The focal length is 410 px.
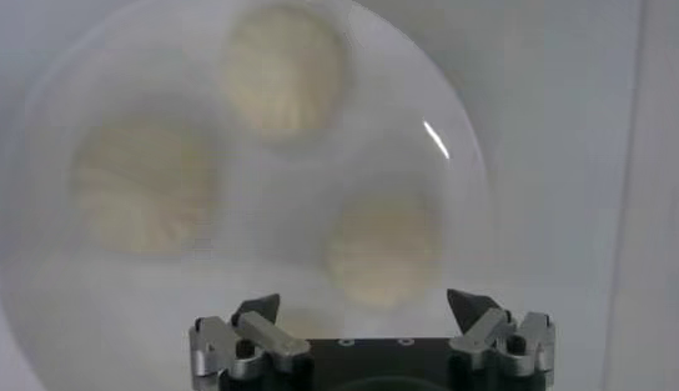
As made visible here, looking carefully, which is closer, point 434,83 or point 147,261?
point 147,261

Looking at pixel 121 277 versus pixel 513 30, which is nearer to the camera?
pixel 121 277

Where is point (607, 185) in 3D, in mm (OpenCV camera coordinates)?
(245, -9, 369)

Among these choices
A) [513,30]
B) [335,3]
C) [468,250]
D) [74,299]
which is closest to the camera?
[74,299]

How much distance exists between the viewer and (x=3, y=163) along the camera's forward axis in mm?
241

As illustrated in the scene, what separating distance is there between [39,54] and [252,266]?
0.182m

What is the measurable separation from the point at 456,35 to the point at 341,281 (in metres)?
0.213

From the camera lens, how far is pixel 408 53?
288mm

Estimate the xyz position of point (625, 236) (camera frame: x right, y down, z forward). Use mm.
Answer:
(262, 38, 367)

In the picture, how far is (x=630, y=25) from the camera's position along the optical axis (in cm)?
37.7

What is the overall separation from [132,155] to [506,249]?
11.29 inches

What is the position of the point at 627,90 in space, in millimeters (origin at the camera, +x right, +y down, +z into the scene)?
(268, -97, 376)

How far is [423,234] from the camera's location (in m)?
0.309

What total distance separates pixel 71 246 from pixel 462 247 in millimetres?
261

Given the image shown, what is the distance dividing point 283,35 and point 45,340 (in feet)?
0.768

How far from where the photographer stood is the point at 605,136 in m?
0.369

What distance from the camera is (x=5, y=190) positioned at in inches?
9.10

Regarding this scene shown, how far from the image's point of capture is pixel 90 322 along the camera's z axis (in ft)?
0.818

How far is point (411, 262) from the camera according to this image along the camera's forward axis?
308mm

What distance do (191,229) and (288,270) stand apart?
70mm

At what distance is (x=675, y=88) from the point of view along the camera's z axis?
0.365 meters

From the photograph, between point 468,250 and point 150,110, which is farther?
point 468,250

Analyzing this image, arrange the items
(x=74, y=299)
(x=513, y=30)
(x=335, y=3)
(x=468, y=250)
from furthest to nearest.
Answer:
(x=513, y=30) > (x=468, y=250) > (x=335, y=3) > (x=74, y=299)
